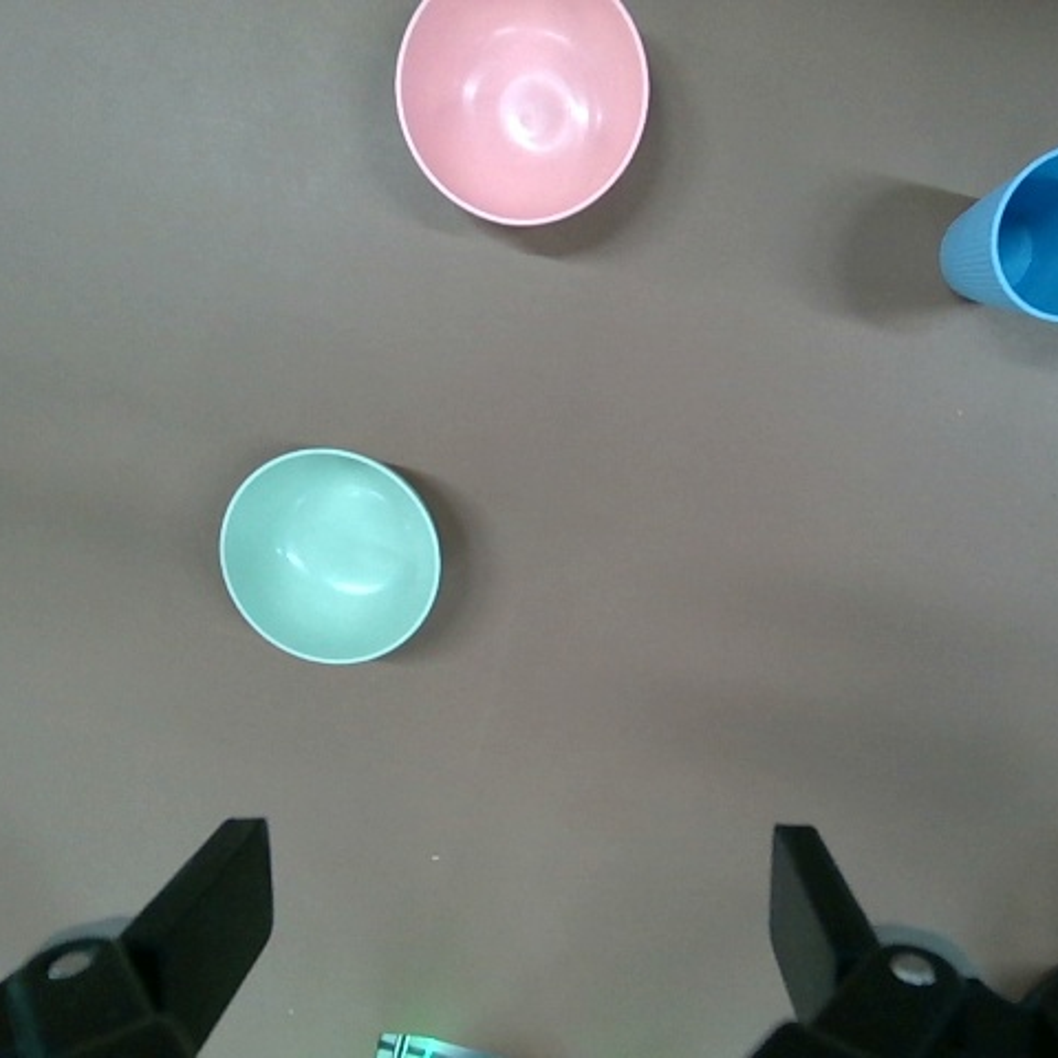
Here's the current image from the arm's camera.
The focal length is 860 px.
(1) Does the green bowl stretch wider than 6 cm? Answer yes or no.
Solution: yes
